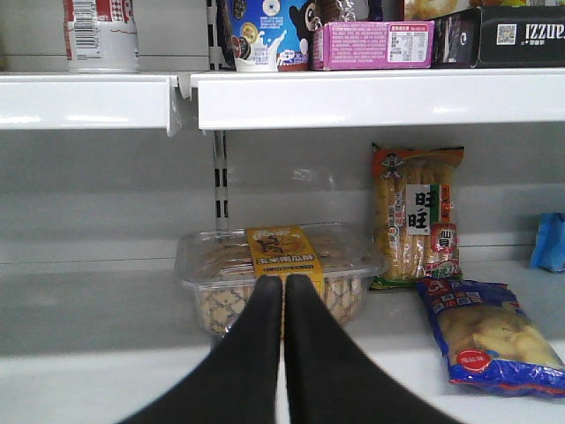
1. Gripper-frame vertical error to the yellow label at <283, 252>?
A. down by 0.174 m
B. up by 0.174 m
A
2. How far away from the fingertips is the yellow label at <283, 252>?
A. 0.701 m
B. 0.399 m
B
